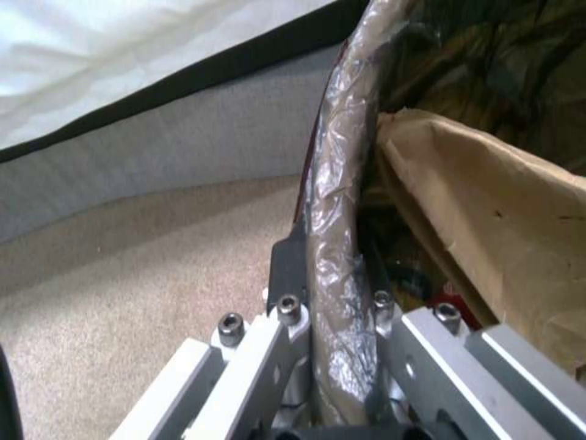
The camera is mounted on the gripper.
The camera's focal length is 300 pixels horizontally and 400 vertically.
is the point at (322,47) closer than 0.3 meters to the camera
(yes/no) No
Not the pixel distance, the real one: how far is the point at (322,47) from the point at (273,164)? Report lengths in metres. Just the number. 0.179
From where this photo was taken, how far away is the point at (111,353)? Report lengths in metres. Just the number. 0.478
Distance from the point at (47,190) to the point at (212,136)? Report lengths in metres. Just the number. 0.308
